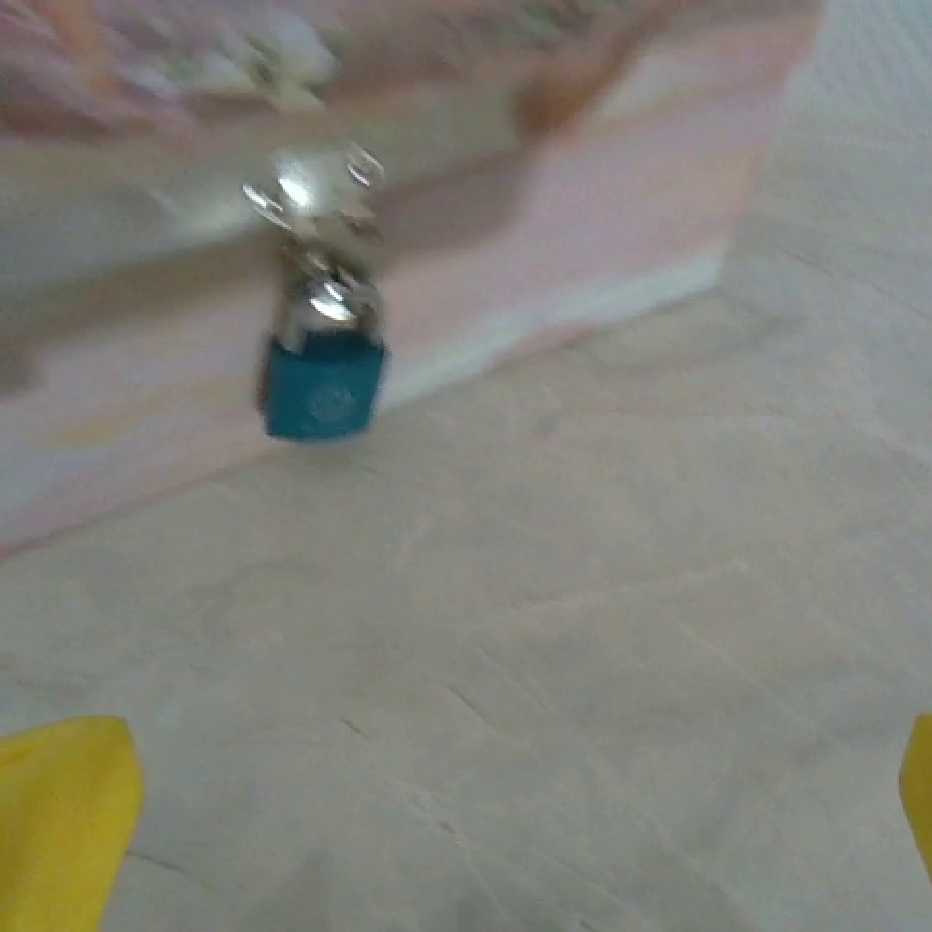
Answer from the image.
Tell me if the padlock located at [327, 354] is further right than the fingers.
No.
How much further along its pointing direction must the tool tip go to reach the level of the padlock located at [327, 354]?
Approx. 0.09 metres.
